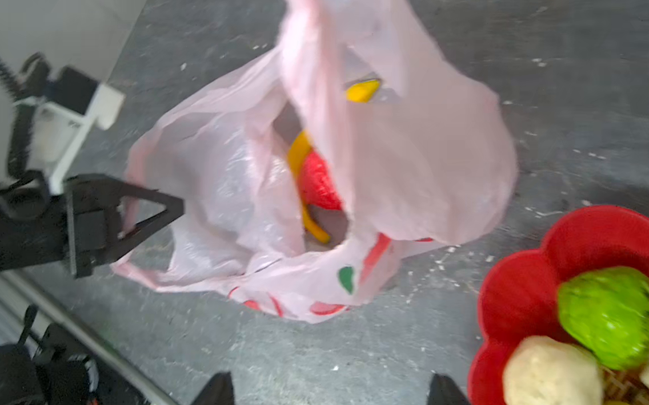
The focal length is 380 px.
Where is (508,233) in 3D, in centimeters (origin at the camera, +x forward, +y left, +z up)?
(38.3, -18.4, -2.8)

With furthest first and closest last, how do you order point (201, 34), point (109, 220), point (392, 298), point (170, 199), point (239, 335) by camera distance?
point (201, 34)
point (239, 335)
point (392, 298)
point (170, 199)
point (109, 220)

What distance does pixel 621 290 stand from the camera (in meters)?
0.284

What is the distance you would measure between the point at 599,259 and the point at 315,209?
286 millimetres

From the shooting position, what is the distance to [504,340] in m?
0.339

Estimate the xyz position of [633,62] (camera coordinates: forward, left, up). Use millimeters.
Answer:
(369, -310, 132)

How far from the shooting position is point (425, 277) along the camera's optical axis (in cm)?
40.4

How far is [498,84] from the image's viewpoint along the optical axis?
0.413 m

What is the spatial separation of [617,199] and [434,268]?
7.12 inches

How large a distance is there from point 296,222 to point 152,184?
0.506 feet

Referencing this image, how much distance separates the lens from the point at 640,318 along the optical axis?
0.904 ft

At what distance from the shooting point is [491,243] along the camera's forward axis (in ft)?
1.267

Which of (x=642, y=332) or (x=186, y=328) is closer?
(x=642, y=332)

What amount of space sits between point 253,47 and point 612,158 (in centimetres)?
46.0

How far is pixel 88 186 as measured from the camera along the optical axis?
0.290 metres

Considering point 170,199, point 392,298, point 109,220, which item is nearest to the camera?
point 109,220

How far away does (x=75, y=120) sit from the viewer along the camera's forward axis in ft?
0.984

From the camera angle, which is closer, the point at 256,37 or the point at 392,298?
the point at 392,298

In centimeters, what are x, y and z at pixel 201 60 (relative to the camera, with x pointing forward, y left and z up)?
(58.4, 18.9, 20.8)

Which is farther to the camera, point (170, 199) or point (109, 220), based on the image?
point (170, 199)

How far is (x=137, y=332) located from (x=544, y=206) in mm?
509

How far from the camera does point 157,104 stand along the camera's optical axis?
599 millimetres

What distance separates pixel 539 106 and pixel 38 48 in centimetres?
74.8
